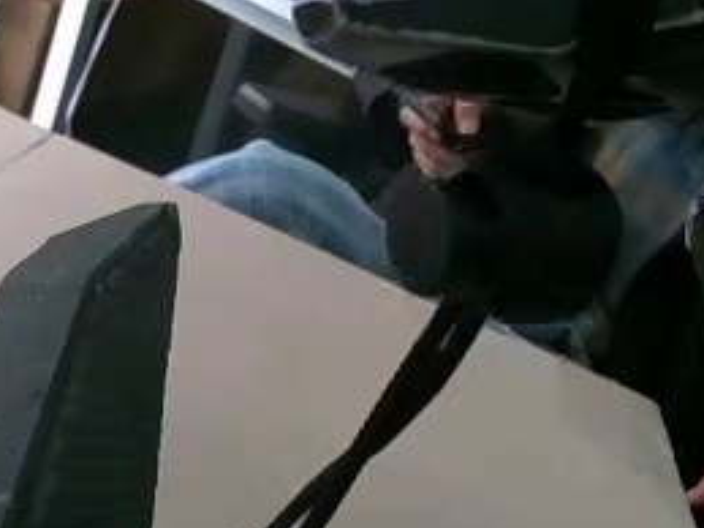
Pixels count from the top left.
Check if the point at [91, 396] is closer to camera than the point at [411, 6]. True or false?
true
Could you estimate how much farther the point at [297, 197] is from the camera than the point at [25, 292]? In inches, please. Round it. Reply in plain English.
Measured from the camera, the point at [297, 197] sits behind the point at [25, 292] by 25 inches.
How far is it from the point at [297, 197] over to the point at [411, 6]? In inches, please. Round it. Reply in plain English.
The point at [411, 6] lies at a distance from the point at [297, 197] of about 24 inches.
